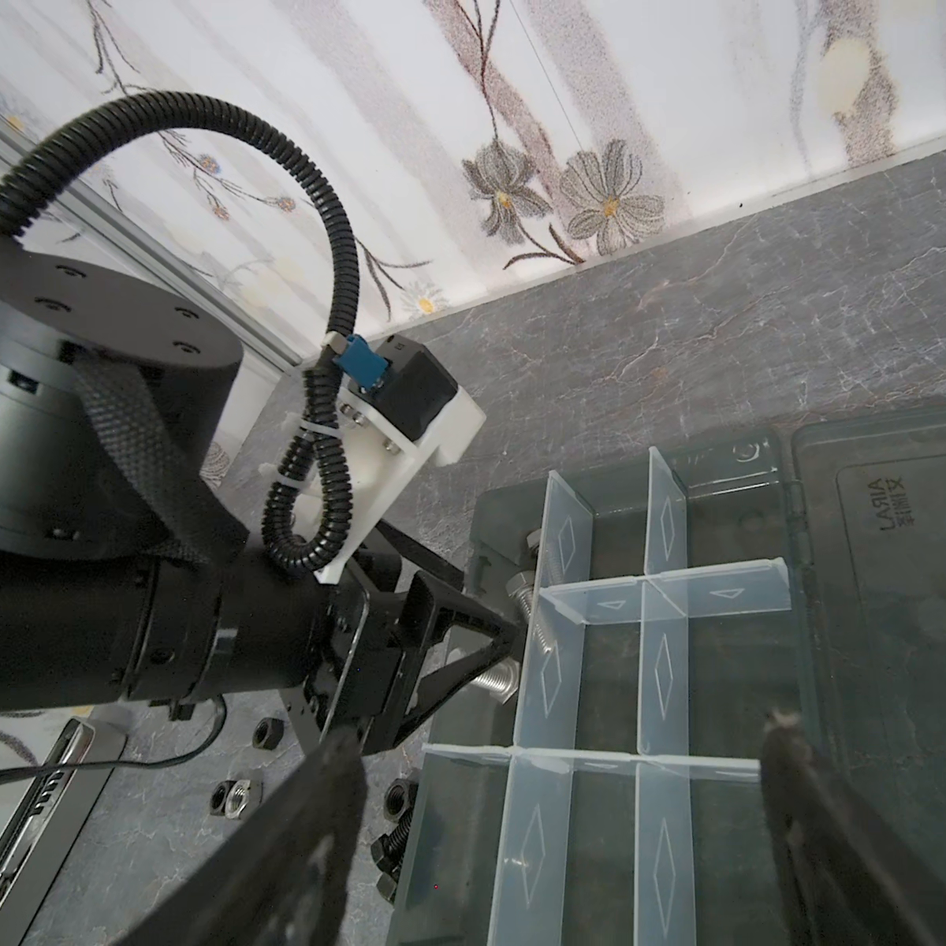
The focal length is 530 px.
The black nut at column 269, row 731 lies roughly 0.423 m from the fingertips.
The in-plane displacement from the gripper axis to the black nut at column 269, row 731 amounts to 0.226 m left and 0.280 m down.
